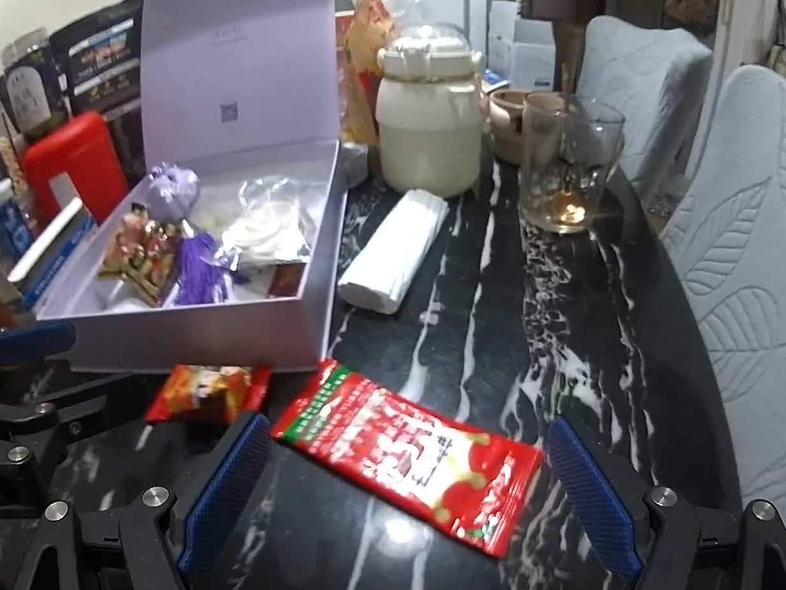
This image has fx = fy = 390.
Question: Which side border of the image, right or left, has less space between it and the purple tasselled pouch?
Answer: left

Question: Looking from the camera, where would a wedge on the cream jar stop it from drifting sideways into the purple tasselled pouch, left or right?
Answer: left

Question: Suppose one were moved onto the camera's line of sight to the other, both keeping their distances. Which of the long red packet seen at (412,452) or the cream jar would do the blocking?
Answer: the long red packet

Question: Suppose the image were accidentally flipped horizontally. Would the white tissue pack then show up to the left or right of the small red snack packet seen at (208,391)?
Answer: left

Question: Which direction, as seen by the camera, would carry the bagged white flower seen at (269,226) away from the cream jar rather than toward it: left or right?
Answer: left

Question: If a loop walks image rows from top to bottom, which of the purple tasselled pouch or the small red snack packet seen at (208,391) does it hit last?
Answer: the small red snack packet

